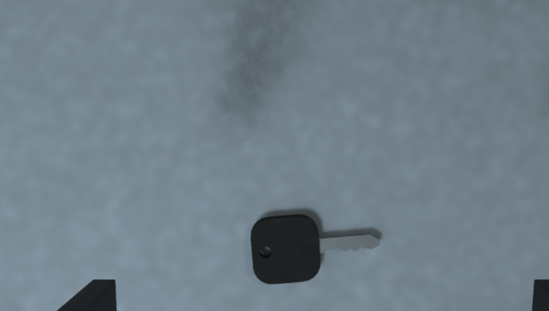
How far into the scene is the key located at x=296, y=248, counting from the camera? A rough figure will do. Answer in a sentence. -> The distance from the camera to the key located at x=296, y=248 is 7 inches.
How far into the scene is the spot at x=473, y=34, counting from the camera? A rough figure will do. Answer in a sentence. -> The distance from the camera to the spot at x=473, y=34 is 6 inches.
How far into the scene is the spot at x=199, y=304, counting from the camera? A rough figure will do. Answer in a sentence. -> The distance from the camera to the spot at x=199, y=304 is 7 inches.
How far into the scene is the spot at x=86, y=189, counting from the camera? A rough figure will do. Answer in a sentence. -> The distance from the camera to the spot at x=86, y=189 is 6 inches.
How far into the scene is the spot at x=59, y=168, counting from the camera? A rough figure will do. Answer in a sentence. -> The distance from the camera to the spot at x=59, y=168 is 6 inches.
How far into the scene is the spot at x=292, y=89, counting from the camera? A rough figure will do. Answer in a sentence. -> The distance from the camera to the spot at x=292, y=89 is 6 inches.
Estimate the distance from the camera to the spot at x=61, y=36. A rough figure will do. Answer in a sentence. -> The spot at x=61, y=36 appears at a camera distance of 6 inches.
